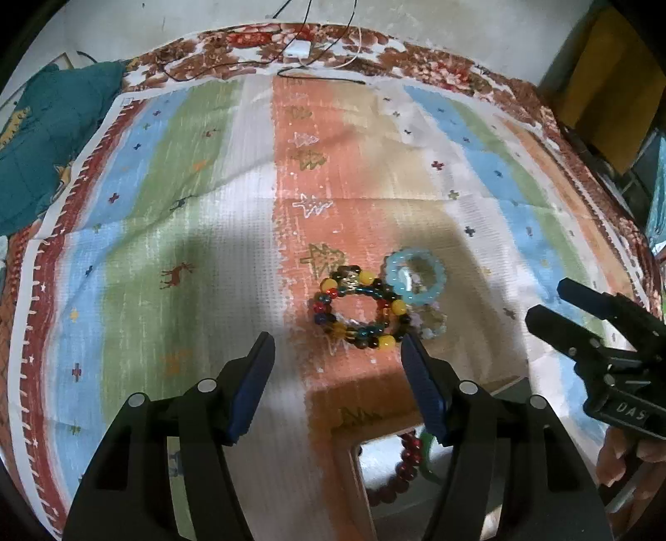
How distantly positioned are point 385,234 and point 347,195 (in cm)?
6.3

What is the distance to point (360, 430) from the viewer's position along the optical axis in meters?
0.155

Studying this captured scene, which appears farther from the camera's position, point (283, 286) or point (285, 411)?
point (283, 286)

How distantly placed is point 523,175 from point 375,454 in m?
0.548

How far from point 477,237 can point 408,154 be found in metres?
0.153

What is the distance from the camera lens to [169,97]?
366 millimetres

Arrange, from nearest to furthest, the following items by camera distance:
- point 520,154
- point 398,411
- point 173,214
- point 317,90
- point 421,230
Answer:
1. point 398,411
2. point 173,214
3. point 421,230
4. point 317,90
5. point 520,154

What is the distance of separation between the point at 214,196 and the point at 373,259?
0.570 ft

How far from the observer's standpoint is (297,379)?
0.180 m

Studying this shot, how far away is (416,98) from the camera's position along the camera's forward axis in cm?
46.7

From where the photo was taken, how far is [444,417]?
65mm

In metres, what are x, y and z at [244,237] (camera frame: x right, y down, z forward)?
(-0.085, -0.031, 0.236)

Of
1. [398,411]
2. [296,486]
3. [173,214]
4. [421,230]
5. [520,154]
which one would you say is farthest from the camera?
[520,154]

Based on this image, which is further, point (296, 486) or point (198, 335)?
point (198, 335)

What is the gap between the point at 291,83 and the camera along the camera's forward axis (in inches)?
15.82

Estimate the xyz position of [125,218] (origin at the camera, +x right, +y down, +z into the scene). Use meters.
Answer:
(-0.243, -0.062, 0.223)

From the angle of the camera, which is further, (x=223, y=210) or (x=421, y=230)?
(x=421, y=230)

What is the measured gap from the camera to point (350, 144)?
321mm

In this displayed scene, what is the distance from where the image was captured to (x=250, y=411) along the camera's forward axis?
0.079 m

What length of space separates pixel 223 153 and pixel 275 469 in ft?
1.137

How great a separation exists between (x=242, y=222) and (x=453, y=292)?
225 mm

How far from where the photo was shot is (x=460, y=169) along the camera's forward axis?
0.337 meters

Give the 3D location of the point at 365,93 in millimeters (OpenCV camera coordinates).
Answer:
(65, -366, 435)
